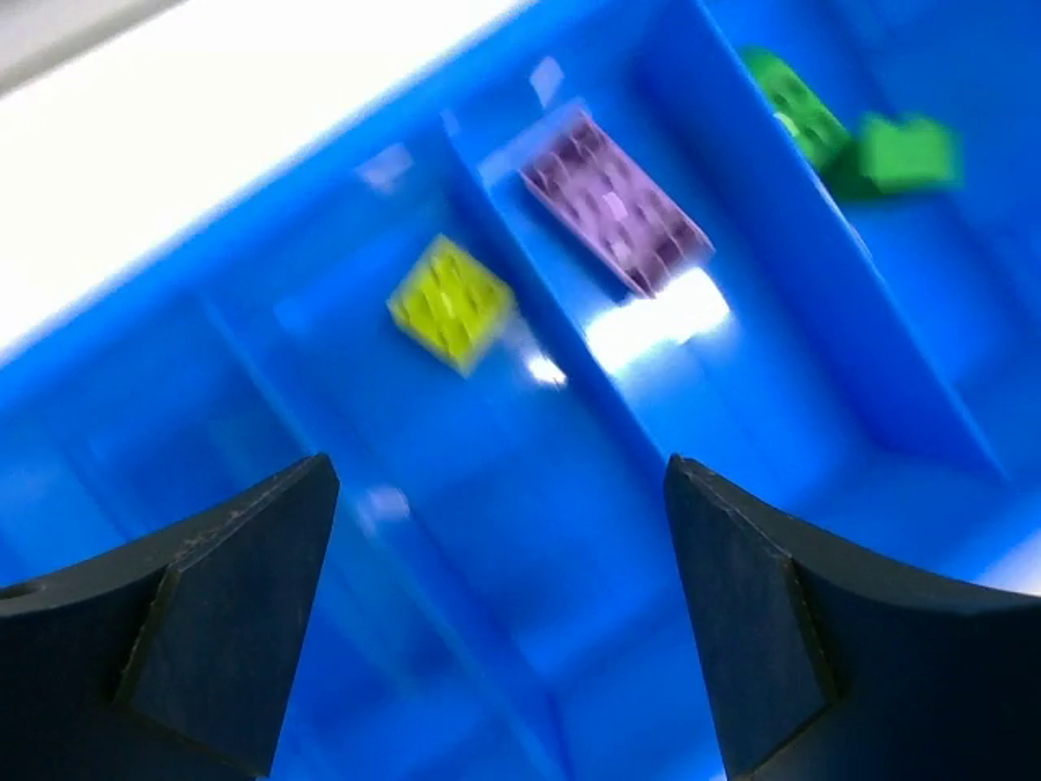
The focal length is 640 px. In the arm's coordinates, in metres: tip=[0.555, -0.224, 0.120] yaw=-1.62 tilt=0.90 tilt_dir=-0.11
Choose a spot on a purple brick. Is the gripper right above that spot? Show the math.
Purple brick: pixel (583, 178)
Where the gripper would land: (491, 448)
Gap right in the image ≈ 0.031 m
Gap up in the image ≈ 0.093 m
Image right, in the arm's axes = (cos(yaw), sin(yaw)) = (cos(-1.62), sin(-1.62)) = (-0.049, -0.999)
Image up, in the arm's axes = (-sin(yaw), cos(yaw)) = (0.999, -0.049)
Move = gap right × image right + gap up × image up = 0.031 × (-0.049, -0.999) + 0.093 × (0.999, -0.049) = (0.091, -0.036) m
New position = tip + move = (0.555, -0.224) + (0.091, -0.036) = (0.646, -0.260) m
Distance to move = √(0.091² + (-0.036)²) = 0.098 m
Lined up (within 0.02 m)? 0.098 ≥ 0.02, so no
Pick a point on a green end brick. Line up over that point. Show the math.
Green end brick: pixel (815, 129)
Where the gripper would land: (491, 448)
Gap right in the image ≈ 0.113 m
Gap up in the image ≈ 0.111 m
Image right, in the arm's axes = (cos(yaw), sin(yaw)) = (cos(-1.62), sin(-1.62)) = (-0.049, -0.999)
Image up, in the arm's axes = (-sin(yaw), cos(yaw)) = (0.999, -0.049)
Move = gap right × image right + gap up × image up = 0.113 × (-0.049, -0.999) + 0.111 × (0.999, -0.049) = (0.105, -0.118) m
New position = tip + move = (0.555, -0.224) + (0.105, -0.118) = (0.660, -0.342) m
Distance to move = √(0.105² + (-0.118)²) = 0.158 m
Lined up already (within 0.02 m)? 0.158 ≥ 0.02, so no
